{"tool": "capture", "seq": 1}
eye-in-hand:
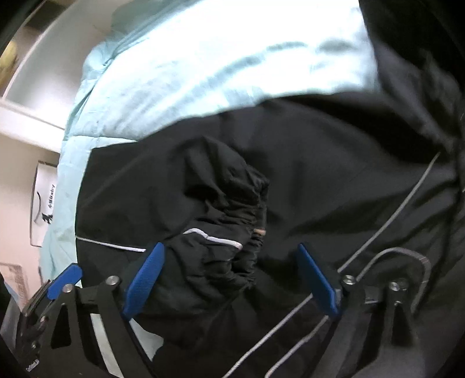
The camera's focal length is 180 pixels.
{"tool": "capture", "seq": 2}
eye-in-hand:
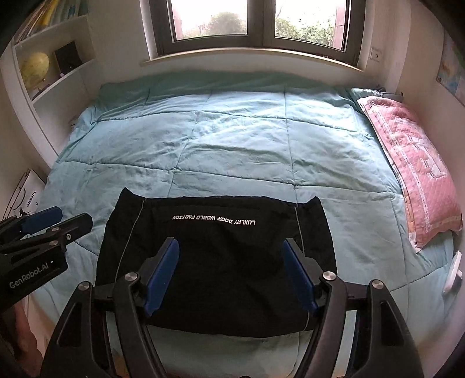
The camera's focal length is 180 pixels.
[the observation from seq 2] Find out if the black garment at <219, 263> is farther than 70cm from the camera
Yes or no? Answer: No.
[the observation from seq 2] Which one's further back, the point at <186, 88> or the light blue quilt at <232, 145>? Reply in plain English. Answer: the point at <186, 88>
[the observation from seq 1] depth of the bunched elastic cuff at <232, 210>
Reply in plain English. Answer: Approximately 11.1cm.
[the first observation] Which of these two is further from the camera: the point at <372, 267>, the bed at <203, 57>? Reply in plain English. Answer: The bed at <203, 57> is further away.
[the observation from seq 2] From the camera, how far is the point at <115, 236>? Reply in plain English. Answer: Its depth is about 35.1cm.
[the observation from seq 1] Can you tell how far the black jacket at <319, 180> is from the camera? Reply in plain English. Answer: Looks like 11.1cm.
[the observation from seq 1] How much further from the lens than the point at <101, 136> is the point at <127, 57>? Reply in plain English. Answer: The gap is 4.4cm.
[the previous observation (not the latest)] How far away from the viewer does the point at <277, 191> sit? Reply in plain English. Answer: I'd estimate 12.1cm.
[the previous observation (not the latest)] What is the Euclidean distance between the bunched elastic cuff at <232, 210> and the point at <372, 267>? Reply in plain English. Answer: Roughly 10.9cm.
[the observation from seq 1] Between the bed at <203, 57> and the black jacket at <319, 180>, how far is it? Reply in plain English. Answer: Approximately 20.9cm.
